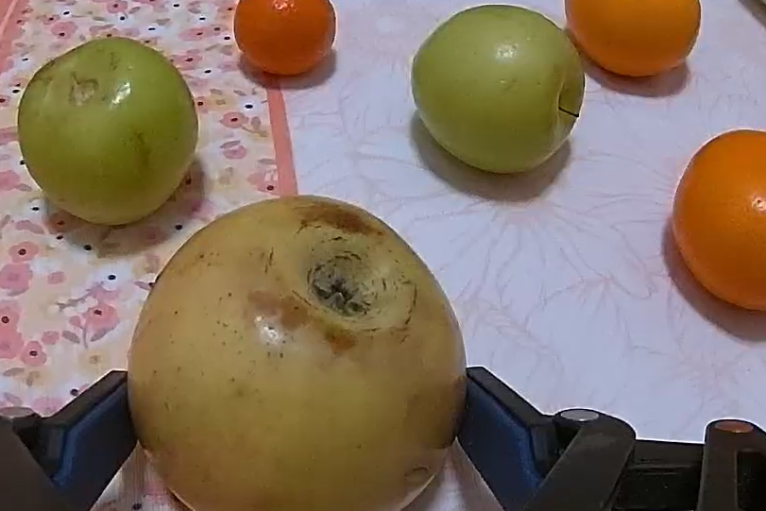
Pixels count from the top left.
**Question:** With the large yellow pear located at [296, 348] as the goal, is the required motion of the green apple located at [500, 78] to the left or to the right in the image?
**Answer:** left

**Question:** Thinking about the green apple located at [500, 78], would the large yellow pear located at [296, 348] need to go farther away from the camera or closer to the camera to end up in the same spot?
**Answer:** farther

**Question:** Against the large yellow pear located at [296, 348], is the green apple located at [500, 78] down or up in the picture?
**Answer:** up

**Question:** Is the green apple located at [500, 78] too wide for the fingers, given they open to 2.1 cm? Answer yes or no.
**Answer:** yes

